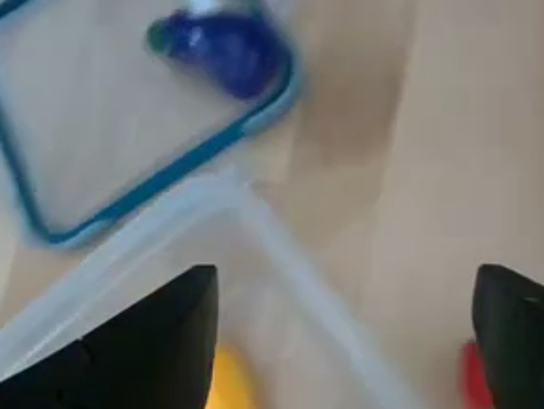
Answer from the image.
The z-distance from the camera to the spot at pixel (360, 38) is 11.8 in.
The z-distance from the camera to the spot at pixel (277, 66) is 11.3 in.
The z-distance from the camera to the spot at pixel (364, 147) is 11.2 in.
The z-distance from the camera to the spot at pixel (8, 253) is 13.0 in.
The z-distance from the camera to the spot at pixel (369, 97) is 11.5 in.
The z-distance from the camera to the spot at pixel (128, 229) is 12.2 in.
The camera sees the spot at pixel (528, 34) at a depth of 10.8 in.
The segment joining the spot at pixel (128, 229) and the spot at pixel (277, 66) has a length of 4.3 in.
